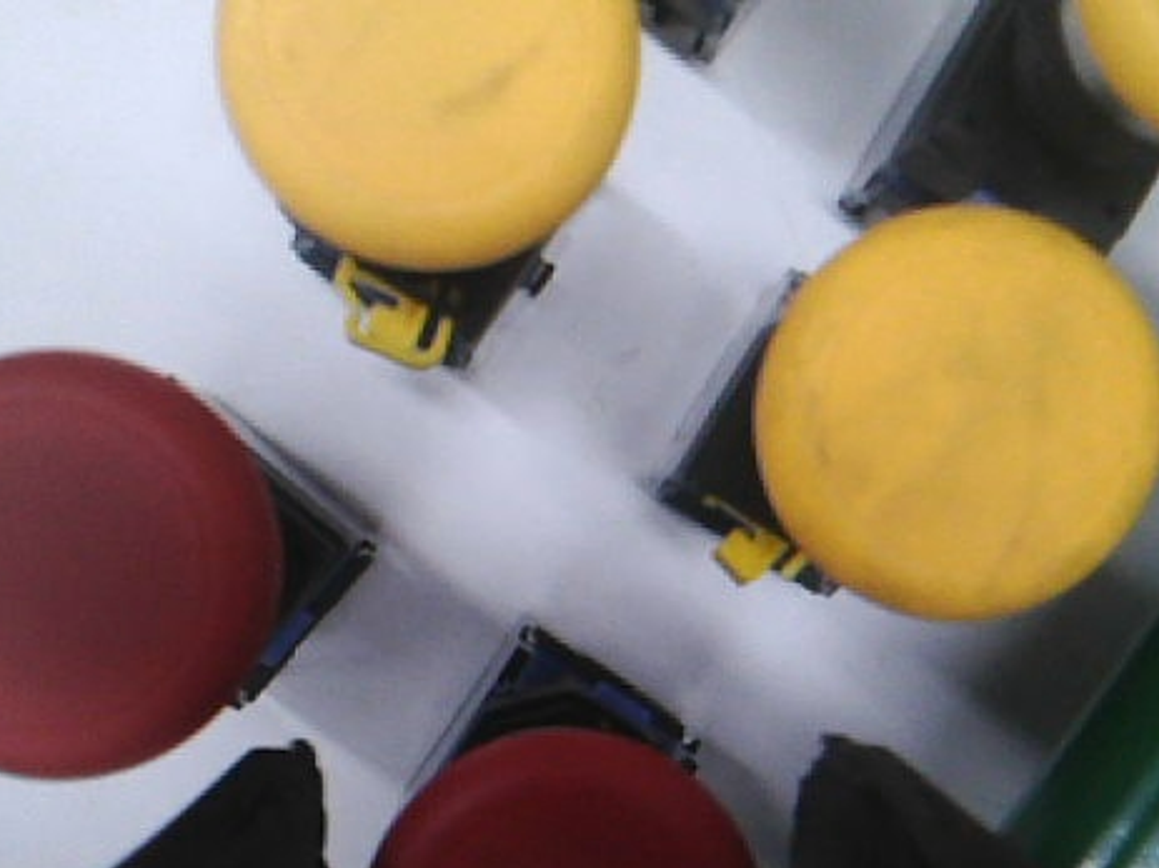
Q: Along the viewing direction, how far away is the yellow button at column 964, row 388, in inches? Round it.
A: ~4 inches
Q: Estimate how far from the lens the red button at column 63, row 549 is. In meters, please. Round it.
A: ~0.11 meters
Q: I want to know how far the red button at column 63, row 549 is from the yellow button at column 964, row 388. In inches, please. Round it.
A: ~3 inches
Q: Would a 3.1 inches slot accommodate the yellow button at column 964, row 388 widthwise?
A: Yes
